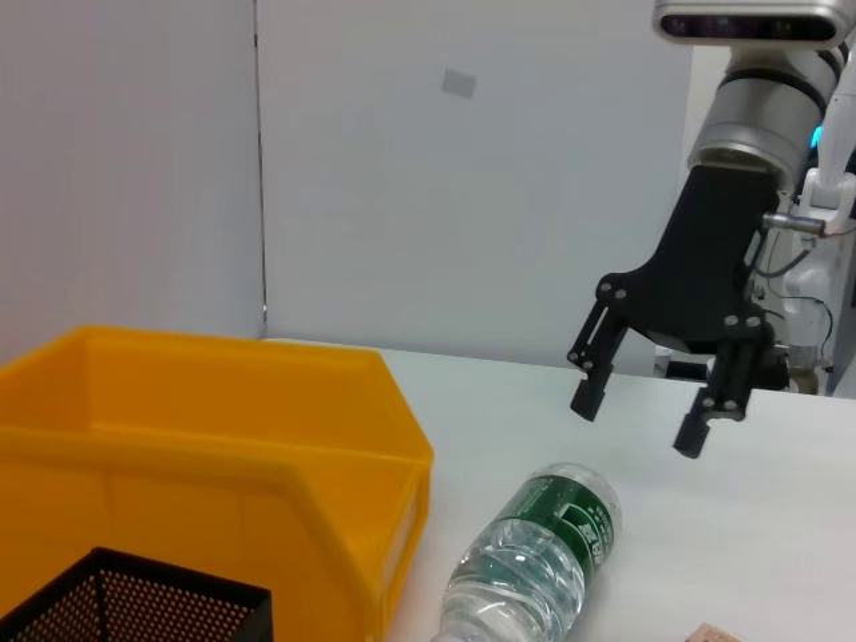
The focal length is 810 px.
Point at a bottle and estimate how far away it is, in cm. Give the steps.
Pixel: (524, 574)
Edge pixels: (477, 537), (585, 593)
Apparent size = sqrt((585 - 477)**2 + (593 - 537)**2) = 122 px
Real size ~ 5.8 cm
Depth = focal length * real size / apparent size = 810 * 5.8 / 122 = 38.5 cm
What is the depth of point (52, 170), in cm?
51.7
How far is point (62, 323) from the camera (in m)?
0.54
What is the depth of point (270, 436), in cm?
47.6
